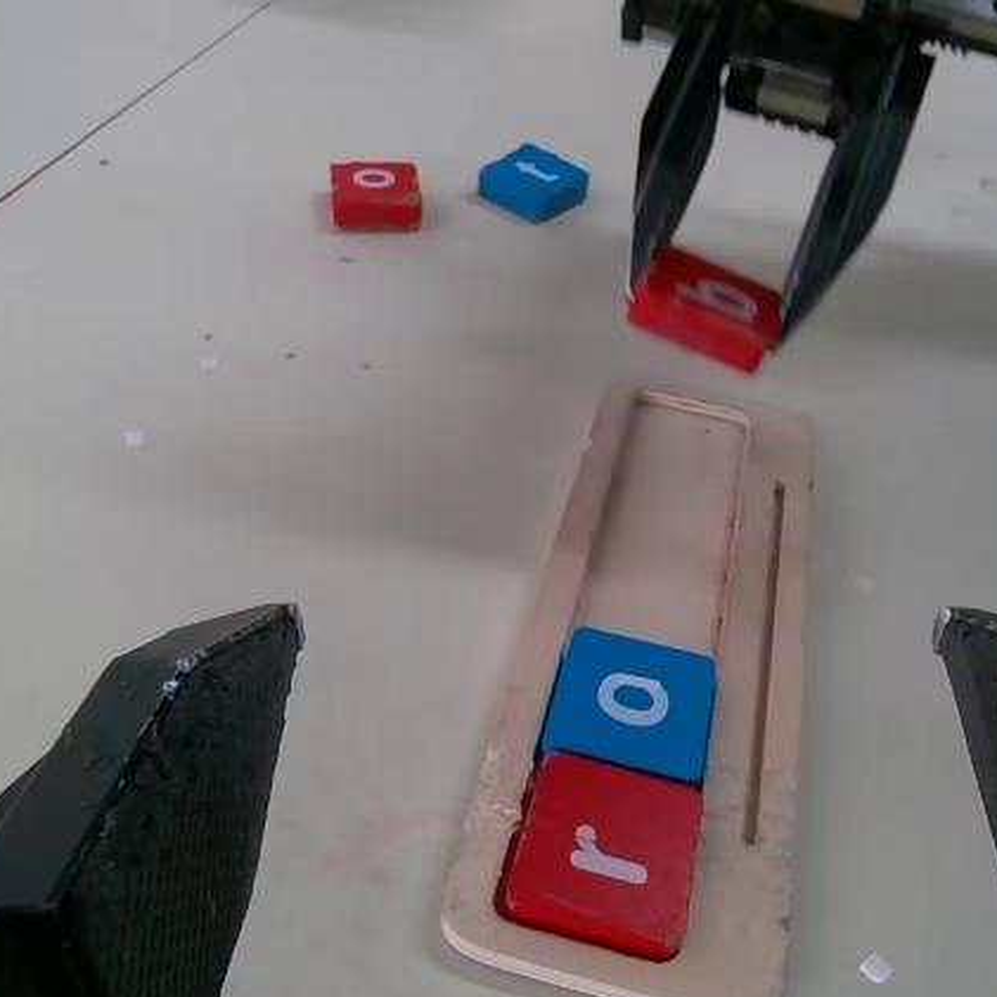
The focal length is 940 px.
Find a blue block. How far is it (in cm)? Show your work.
Pixel: (633, 704)
Opposite edges: (554, 688), (712, 720)
Size in pixels = √((712 - 554)² + (720 - 688)²) = 161 px
True size ≈ 3.2 cm
Depth = focal length × true size / size in pixels = 940 × 3.2 / 161 = 18.7 cm
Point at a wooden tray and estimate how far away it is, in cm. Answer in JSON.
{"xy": [680, 550], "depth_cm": 22.3}
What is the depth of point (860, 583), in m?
0.225
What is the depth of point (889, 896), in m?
0.172
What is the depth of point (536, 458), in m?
0.246
